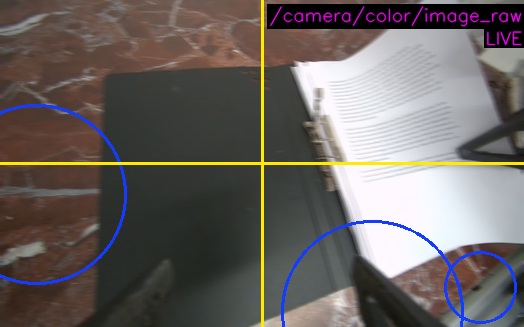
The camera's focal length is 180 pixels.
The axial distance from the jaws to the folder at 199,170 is 13.7 cm.
